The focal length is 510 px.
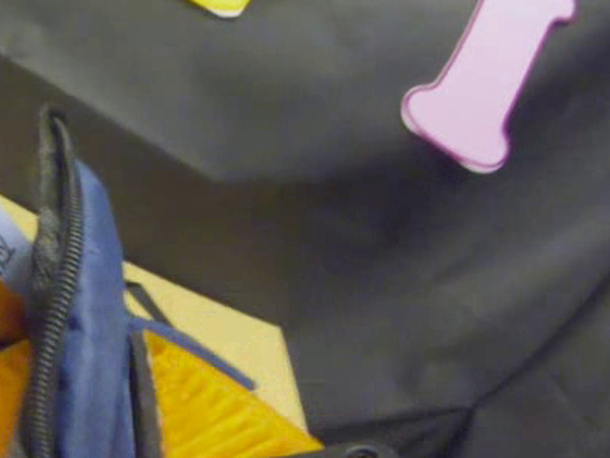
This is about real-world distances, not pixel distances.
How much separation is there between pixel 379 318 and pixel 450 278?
0.395 feet

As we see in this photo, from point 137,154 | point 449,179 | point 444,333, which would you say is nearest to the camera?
point 137,154

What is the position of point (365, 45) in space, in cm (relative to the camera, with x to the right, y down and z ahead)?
(8.0, -22.1, 53.2)

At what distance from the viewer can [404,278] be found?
0.708 m

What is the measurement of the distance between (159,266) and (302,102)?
1.010ft

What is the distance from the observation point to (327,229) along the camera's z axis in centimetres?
64.5

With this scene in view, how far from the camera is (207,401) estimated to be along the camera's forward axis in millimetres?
109

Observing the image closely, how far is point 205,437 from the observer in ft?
0.305

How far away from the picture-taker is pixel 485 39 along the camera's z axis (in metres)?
0.536

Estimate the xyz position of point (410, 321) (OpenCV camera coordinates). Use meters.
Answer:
(0.167, 0.154, 0.740)

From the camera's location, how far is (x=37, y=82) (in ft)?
1.545

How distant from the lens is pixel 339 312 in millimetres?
735

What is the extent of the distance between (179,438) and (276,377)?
590 mm

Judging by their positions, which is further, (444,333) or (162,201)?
(444,333)

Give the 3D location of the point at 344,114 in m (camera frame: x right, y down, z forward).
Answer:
(0.049, -0.141, 0.560)

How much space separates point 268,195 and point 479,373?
499 millimetres

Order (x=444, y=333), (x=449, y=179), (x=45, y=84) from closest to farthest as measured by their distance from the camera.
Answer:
(x=45, y=84) → (x=449, y=179) → (x=444, y=333)

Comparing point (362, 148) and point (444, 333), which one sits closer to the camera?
point (362, 148)

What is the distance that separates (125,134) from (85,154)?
0.058 m

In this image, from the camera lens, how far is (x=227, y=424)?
0.099 metres

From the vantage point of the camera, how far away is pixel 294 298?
720mm

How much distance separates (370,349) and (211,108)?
0.471 metres
